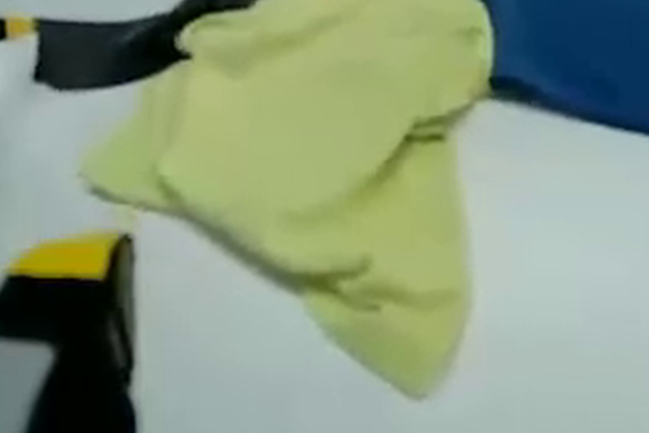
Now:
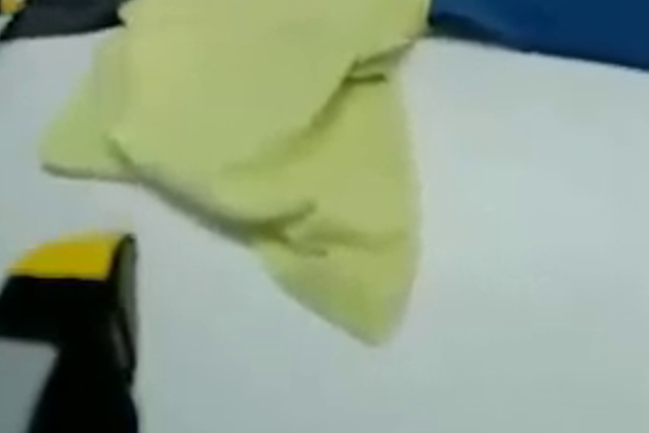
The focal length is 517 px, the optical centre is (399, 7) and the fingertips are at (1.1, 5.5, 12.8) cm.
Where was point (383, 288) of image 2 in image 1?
[433, 346]
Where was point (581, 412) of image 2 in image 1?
out of view
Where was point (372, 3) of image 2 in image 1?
[433, 59]
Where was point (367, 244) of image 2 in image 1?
[419, 303]
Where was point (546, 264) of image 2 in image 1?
[590, 330]
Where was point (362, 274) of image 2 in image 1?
[413, 331]
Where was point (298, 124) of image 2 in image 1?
[355, 178]
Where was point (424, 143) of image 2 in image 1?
[480, 207]
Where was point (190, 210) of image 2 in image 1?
[241, 254]
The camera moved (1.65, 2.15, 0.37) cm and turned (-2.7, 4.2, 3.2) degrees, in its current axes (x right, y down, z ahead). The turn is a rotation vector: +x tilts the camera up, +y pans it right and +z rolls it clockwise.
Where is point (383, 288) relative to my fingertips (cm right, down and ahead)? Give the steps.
In image 1: (433, 346)
Lens distortion: too large to triangulate
Estimated depth: about 21.1 cm
Right of the camera: about -0.7 cm
Down from the camera: about 12.8 cm
From the fingertips = (right, down, depth) - fingertips = (-0.7, 12.8, 21.1) - (1.1, 5.5, 12.8) = (-1.8, 7.3, 8.3) cm
Would the fingertips close on that exact spot? no
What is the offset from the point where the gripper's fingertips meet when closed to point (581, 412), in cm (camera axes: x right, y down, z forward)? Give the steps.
In image 1: out of view, so can't triangulate
Estimated depth: about 14.7 cm
Right of the camera: about 7.1 cm
Down from the camera: about 15.8 cm
From the fingertips = (right, down, depth) - fingertips = (7.1, 15.8, 14.7) - (1.1, 5.5, 12.8) = (6.0, 10.3, 1.9) cm
Would the fingertips close on that exact spot? no
